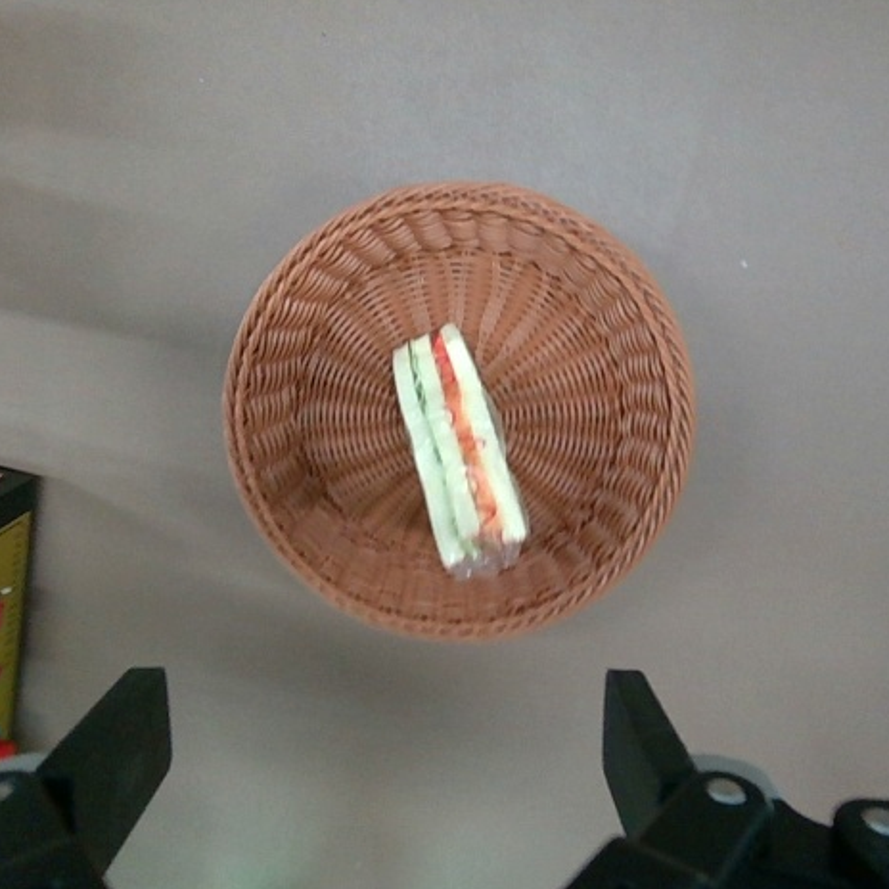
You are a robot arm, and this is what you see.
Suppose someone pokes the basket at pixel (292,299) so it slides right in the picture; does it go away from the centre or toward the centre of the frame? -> Toward the centre.
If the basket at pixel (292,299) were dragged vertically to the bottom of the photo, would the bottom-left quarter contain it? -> Yes.
